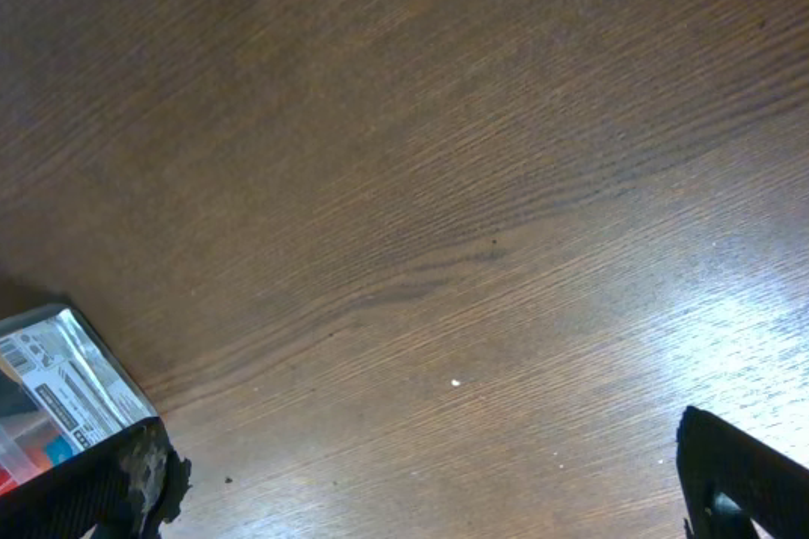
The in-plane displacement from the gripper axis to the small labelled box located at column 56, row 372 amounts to 0.208 metres left and 0.106 metres down.
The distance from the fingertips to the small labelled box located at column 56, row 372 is 0.285 metres.
